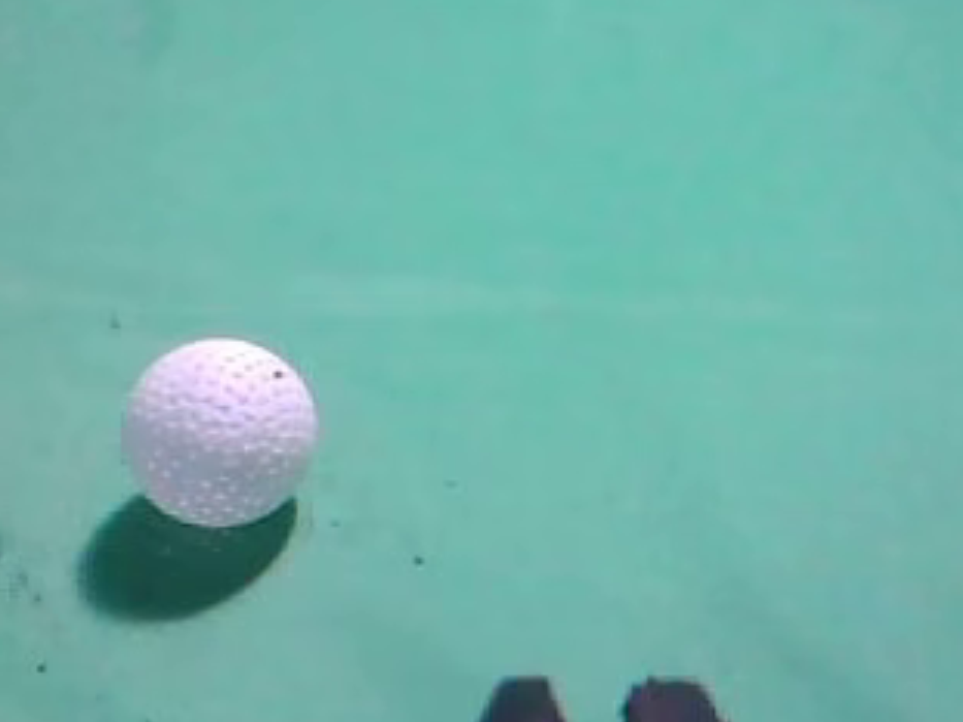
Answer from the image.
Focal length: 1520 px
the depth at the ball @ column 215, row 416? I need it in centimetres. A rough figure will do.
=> Roughly 31 cm.
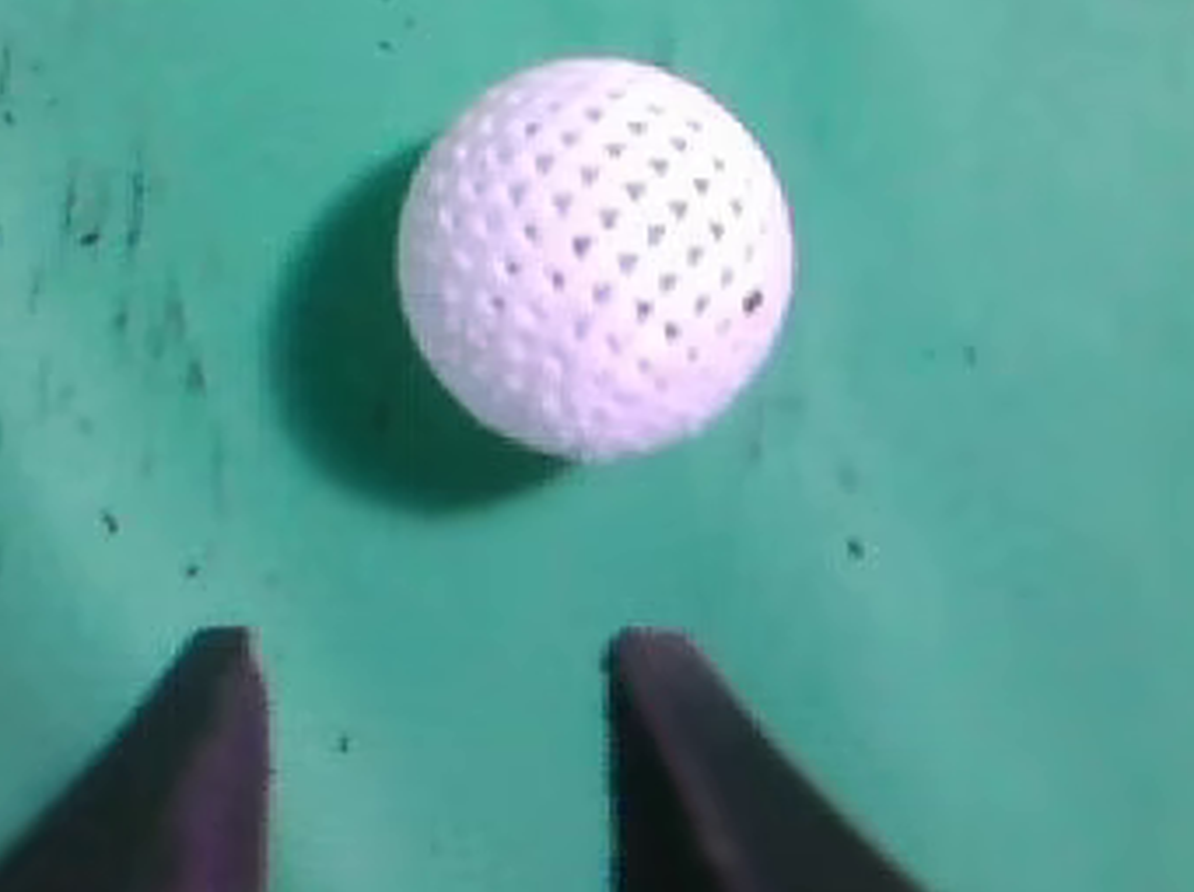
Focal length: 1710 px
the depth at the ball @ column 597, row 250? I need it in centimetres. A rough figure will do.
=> Roughly 16 cm.
